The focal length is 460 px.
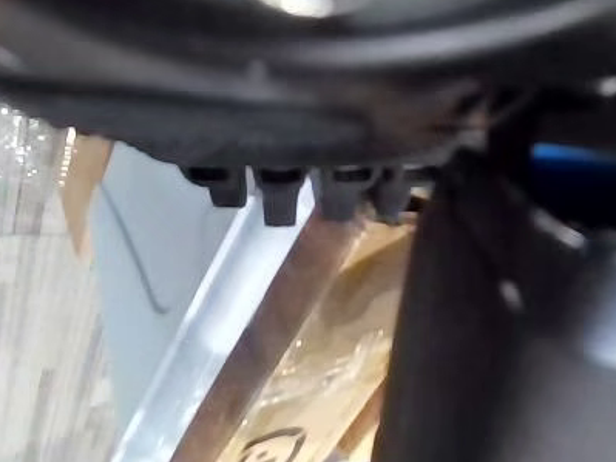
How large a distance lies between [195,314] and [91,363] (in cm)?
113.6

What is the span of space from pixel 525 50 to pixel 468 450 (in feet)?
0.15

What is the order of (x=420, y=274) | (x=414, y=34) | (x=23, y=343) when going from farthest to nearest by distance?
(x=23, y=343), (x=420, y=274), (x=414, y=34)

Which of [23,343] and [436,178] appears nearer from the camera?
[436,178]

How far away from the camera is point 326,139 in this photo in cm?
6.0

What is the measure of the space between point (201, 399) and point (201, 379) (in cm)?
1.8

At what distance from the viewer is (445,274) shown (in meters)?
0.06

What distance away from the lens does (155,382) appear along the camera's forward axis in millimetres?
221

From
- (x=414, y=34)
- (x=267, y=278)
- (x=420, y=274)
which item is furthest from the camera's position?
(x=267, y=278)

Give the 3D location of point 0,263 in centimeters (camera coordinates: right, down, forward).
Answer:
(-55.5, 5.9, 83.0)

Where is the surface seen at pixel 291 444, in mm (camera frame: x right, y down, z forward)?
(-11, 144, 307)

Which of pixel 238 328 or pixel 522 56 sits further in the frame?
pixel 238 328

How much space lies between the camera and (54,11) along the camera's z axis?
0.04 m

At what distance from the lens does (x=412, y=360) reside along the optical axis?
0.221ft

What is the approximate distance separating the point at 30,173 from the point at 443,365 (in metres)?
0.85

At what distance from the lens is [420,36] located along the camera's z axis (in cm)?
4.4

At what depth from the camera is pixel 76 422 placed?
130.0cm

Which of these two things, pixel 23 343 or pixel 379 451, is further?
pixel 23 343

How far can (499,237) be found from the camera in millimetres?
52

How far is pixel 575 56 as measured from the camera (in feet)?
0.15

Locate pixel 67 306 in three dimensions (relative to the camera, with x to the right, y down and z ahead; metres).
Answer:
(-0.520, 0.164, 0.990)
